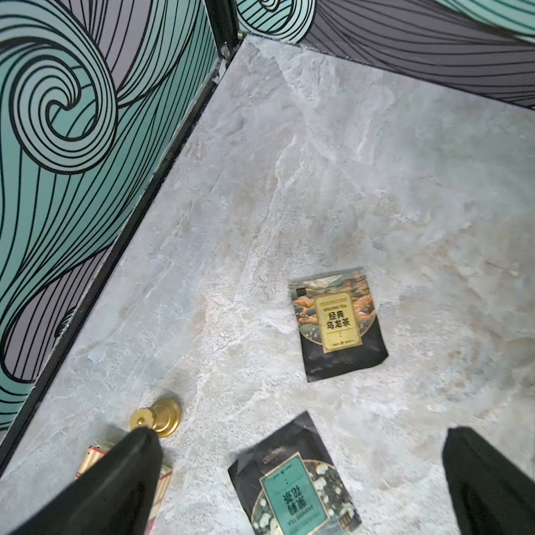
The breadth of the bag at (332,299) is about 7.7 cm.
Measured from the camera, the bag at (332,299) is 29.5 cm away.
